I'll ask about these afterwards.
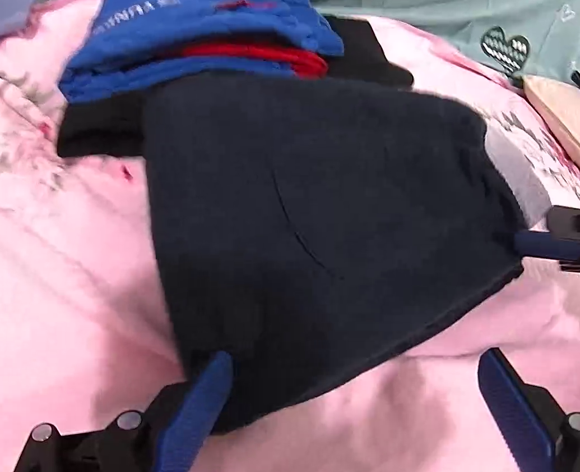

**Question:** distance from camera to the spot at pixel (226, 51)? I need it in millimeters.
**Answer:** 225mm

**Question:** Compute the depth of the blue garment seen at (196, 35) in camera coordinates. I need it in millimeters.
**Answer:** 209mm

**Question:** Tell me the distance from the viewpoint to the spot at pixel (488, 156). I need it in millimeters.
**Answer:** 206mm

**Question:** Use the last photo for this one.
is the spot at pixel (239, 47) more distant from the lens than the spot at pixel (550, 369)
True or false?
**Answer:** true

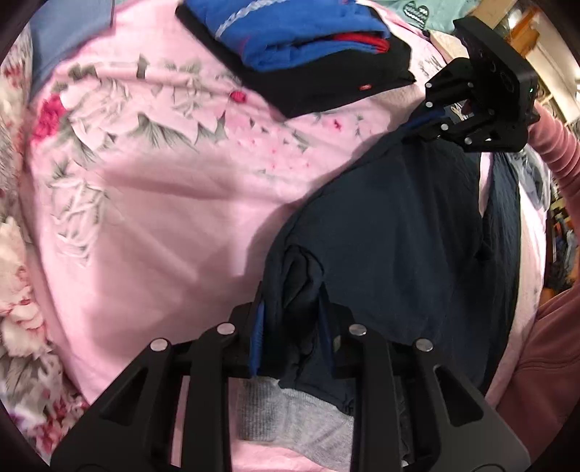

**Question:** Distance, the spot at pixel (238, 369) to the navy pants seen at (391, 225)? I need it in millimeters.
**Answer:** 140mm

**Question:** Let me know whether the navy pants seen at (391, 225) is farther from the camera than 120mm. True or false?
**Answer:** true

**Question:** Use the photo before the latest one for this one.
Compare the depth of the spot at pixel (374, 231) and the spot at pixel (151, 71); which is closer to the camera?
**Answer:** the spot at pixel (374, 231)

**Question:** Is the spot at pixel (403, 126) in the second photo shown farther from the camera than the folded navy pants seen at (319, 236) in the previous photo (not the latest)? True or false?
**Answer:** true

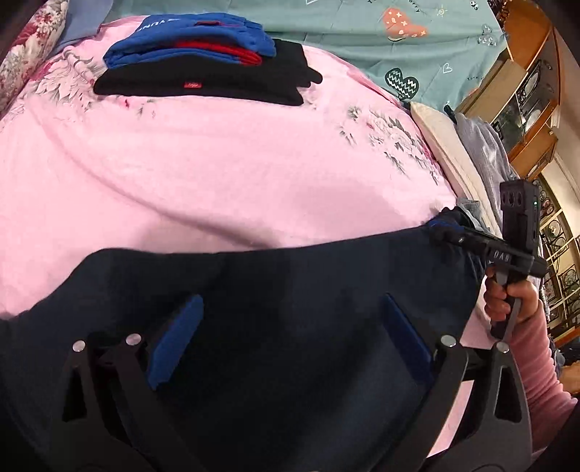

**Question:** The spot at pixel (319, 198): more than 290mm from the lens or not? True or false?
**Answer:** false

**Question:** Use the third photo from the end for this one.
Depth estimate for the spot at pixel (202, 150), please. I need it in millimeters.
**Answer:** 163mm

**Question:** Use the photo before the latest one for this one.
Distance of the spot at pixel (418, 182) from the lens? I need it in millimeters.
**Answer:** 180mm

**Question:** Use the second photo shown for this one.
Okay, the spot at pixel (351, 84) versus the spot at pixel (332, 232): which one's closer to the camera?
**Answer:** the spot at pixel (332, 232)

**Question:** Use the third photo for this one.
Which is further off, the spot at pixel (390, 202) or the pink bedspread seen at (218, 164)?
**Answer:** the spot at pixel (390, 202)

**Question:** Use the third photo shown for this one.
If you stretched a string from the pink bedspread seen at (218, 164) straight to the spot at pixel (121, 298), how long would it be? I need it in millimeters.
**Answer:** 134mm

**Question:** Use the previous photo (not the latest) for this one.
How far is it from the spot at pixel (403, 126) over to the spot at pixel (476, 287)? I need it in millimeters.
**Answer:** 182mm

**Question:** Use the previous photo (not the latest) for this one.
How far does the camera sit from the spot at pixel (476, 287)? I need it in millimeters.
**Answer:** 159mm

